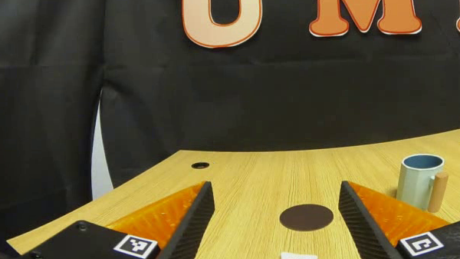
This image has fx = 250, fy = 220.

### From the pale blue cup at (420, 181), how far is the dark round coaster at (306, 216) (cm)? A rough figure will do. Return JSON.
{"result_cm": 11}

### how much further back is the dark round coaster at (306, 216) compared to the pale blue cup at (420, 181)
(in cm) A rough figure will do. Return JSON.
{"result_cm": 5}

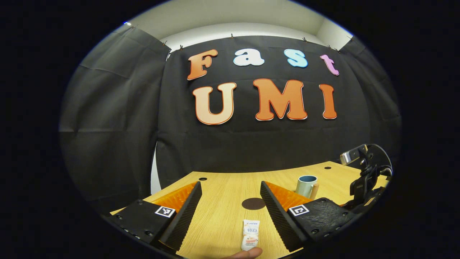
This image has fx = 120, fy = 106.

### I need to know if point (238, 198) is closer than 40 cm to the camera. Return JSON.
{"result": true}

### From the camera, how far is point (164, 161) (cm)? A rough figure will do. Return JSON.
{"result_cm": 34}

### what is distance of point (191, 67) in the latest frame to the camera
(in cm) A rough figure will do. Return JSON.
{"result_cm": 37}

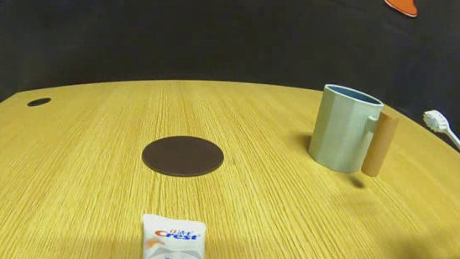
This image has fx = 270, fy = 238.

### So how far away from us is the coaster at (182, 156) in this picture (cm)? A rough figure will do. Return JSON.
{"result_cm": 18}

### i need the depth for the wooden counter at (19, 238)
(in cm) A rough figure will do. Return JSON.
{"result_cm": 10}

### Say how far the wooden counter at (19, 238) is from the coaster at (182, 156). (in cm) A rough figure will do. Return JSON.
{"result_cm": 12}

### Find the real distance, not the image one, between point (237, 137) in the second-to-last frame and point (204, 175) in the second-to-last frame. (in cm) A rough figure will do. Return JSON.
{"result_cm": 18}

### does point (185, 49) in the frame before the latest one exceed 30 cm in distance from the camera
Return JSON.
{"result": true}

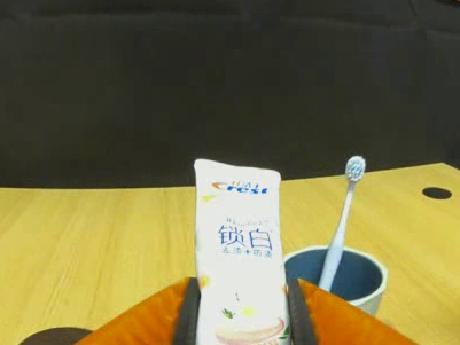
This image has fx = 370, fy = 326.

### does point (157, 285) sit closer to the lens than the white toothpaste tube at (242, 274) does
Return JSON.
{"result": false}

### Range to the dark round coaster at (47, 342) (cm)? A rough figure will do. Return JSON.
{"result_cm": 14}

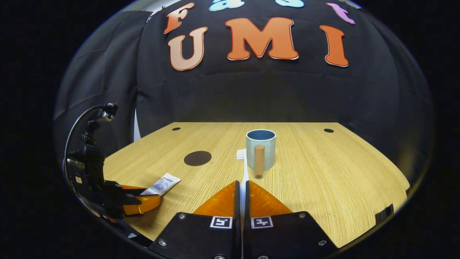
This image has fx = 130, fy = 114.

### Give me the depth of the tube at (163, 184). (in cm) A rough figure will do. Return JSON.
{"result_cm": 24}

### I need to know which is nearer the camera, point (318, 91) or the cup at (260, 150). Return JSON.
{"result": "cup at (260, 150)"}

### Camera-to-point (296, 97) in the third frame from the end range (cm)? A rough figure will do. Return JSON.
{"result_cm": 35}

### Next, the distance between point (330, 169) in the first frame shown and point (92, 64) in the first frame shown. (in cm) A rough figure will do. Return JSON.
{"result_cm": 40}

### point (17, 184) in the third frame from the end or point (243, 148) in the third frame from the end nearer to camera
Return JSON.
{"result": "point (17, 184) in the third frame from the end"}

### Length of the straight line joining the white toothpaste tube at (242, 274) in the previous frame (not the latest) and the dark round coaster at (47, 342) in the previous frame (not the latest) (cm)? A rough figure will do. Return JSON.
{"result_cm": 11}

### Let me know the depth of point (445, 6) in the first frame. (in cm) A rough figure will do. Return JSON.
{"result_cm": 23}

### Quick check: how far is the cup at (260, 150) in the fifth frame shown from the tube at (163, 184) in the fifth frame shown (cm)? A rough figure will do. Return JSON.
{"result_cm": 24}

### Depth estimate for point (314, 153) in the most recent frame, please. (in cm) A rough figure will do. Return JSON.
{"result_cm": 33}

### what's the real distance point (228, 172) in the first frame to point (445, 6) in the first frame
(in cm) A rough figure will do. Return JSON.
{"result_cm": 45}

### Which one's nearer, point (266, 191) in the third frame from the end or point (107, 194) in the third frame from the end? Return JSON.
{"result": "point (107, 194) in the third frame from the end"}

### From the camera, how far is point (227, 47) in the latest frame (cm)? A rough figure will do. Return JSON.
{"result_cm": 52}

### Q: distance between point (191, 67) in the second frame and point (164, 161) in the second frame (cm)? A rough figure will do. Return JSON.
{"result_cm": 41}

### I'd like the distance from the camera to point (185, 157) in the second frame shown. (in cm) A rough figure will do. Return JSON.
{"result_cm": 37}

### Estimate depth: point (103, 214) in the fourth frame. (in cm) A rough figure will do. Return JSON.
{"result_cm": 26}

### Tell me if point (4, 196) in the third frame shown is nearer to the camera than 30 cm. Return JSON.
{"result": true}

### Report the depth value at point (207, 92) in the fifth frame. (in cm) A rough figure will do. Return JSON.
{"result_cm": 68}

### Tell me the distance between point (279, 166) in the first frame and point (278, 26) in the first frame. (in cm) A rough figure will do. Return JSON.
{"result_cm": 22}

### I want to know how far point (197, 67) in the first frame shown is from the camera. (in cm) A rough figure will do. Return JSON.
{"result_cm": 36}

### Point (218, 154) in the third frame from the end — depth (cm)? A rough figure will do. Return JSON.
{"result_cm": 19}

